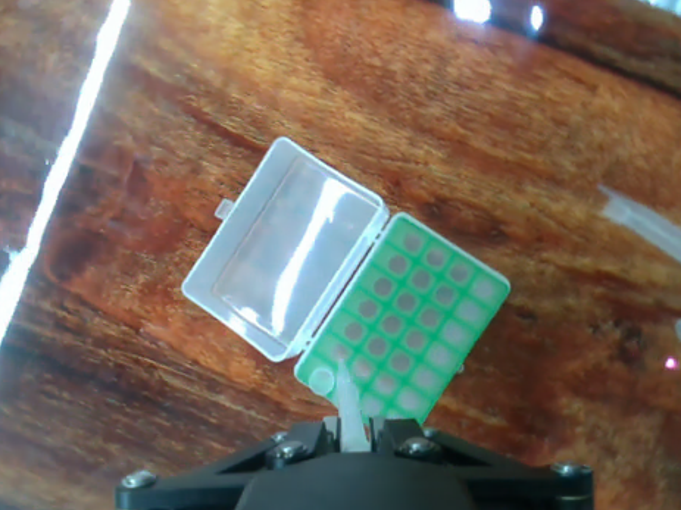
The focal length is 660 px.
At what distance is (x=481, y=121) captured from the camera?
54.0 centimetres

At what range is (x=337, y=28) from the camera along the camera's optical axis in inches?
21.40

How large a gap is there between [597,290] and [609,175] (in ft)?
0.310

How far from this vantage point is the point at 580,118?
0.537 m

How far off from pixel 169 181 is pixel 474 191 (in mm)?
251

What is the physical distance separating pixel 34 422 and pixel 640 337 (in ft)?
1.652

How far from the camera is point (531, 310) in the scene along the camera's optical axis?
54.3cm

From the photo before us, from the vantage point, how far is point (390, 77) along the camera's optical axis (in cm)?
54.3

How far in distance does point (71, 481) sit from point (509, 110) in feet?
1.550

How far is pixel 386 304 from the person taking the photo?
1.353 ft

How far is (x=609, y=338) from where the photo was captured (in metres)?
0.541

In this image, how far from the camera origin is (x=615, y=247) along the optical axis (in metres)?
0.539

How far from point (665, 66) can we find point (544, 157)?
0.122 metres

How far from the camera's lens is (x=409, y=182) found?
544 mm

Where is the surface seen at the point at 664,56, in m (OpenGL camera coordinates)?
(0.264, 0.162, -0.533)

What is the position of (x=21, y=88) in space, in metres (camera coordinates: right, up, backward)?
(-0.261, 0.136, -0.555)

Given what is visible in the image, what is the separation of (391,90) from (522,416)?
0.950ft

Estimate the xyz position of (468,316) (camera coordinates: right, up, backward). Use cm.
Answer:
(8.0, -3.8, -41.1)
